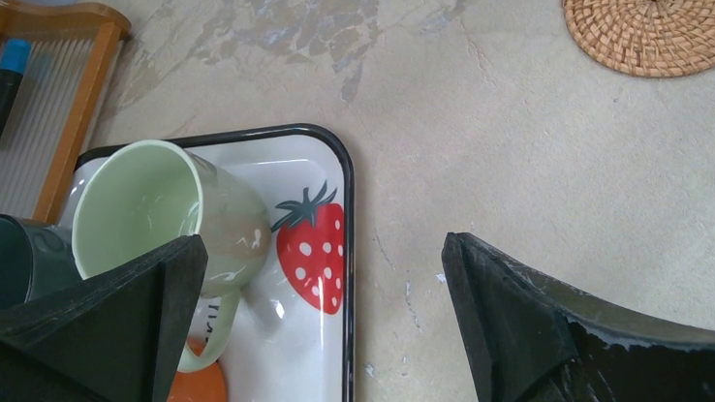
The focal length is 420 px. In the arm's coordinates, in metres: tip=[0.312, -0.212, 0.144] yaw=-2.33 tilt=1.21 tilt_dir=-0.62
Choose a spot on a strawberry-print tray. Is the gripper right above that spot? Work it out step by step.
Strawberry-print tray: at (288, 357)
Where the gripper would land: (398, 280)
Gap right in the picture: about -0.072 m
Gap up in the picture: about -0.048 m
Picture right, in the arm's axes = (cos(yaw), sin(yaw)) = (cos(-2.33), sin(-2.33)) = (-0.688, -0.725)
Picture up, in the arm's axes = (-sin(yaw), cos(yaw)) = (0.725, -0.688)
Move = gap right * picture right + gap up * picture up = -0.072 * (-0.688, -0.725) + (-0.048) * (0.725, -0.688) = (0.015, 0.085) m
Goal = tip + move = (0.312, -0.212) + (0.015, 0.085) = (0.327, -0.127) m
Distance to move = sqrt(0.015^2 + 0.085^2) = 0.086 m
Lined up (within 0.02 m)? 0.086 >= 0.02, so no
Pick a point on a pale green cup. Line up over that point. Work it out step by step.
Pale green cup: at (160, 196)
Where the gripper would land: (398, 280)
Gap right in the picture: about -0.146 m
Gap up in the picture: about 0.051 m
Picture right, in the arm's axes = (cos(yaw), sin(yaw)) = (cos(-2.33), sin(-2.33)) = (-0.688, -0.725)
Picture up, in the arm's axes = (-sin(yaw), cos(yaw)) = (0.725, -0.688)
Move = gap right * picture right + gap up * picture up = -0.146 * (-0.688, -0.725) + 0.051 * (0.725, -0.688) = (0.137, 0.071) m
Goal = tip + move = (0.312, -0.212) + (0.137, 0.071) = (0.449, -0.141) m
Distance to move = sqrt(0.137^2 + 0.071^2) = 0.154 m
Lined up before moving (within 0.02 m)? 0.154 >= 0.02, so no
